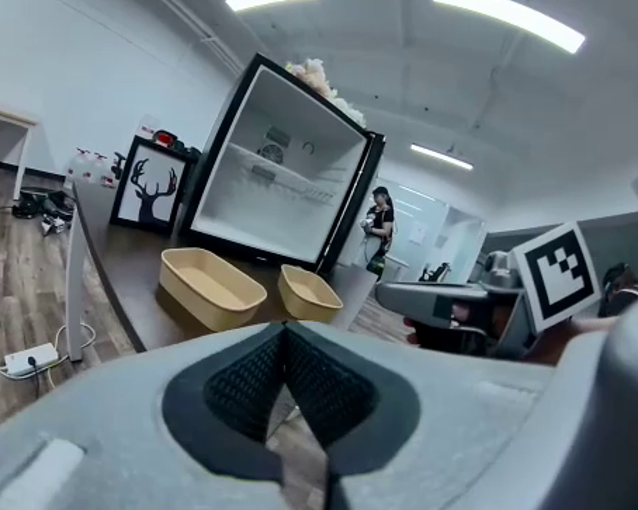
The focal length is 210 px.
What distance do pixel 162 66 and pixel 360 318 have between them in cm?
464.9

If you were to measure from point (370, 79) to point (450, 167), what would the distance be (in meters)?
2.759

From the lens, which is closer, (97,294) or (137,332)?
(137,332)

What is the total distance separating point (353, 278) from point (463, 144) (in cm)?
507.9

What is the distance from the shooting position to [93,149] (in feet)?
5.500

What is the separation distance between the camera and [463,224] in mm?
5012

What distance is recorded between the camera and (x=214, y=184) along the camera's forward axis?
0.592 metres

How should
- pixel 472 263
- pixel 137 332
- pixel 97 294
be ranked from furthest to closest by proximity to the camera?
pixel 472 263, pixel 97 294, pixel 137 332

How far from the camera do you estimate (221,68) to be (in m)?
2.578

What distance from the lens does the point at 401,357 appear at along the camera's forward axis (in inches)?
2.88

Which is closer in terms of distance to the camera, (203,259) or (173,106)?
(203,259)

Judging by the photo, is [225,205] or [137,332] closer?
[137,332]

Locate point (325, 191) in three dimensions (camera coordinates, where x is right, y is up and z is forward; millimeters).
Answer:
(22, 196, 644)

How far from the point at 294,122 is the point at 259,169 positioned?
0.653 ft

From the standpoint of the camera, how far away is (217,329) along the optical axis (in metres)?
0.264

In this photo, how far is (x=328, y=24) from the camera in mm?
2195

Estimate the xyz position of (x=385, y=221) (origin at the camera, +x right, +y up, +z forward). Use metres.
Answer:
(0.865, 0.417, 2.698)

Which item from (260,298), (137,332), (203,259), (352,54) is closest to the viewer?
(137,332)

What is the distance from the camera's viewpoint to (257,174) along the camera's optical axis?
0.666 m

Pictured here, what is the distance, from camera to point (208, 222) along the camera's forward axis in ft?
1.679

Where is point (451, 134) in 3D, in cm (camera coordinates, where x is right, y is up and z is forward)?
(301.9, 250.1, 390.5)

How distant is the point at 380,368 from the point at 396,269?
471.7 centimetres

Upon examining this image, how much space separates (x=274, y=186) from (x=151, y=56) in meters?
3.528
